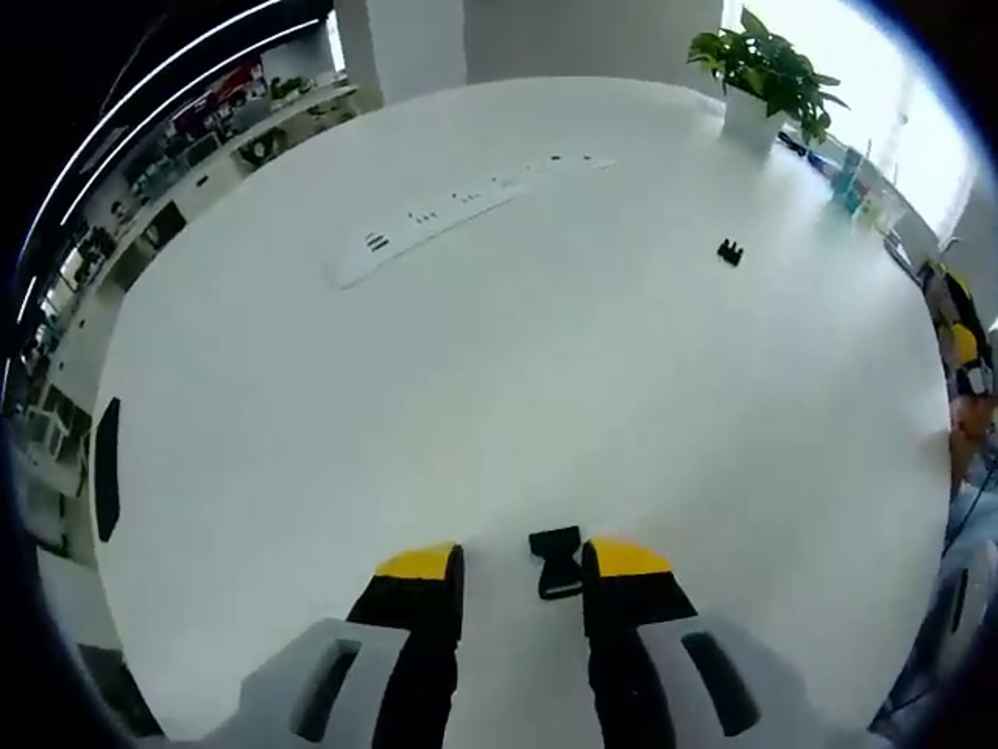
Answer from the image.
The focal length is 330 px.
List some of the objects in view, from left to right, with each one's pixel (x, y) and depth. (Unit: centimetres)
black plastic clip: [560, 576], 11.2 cm
black plastic clip: [729, 252], 20.0 cm

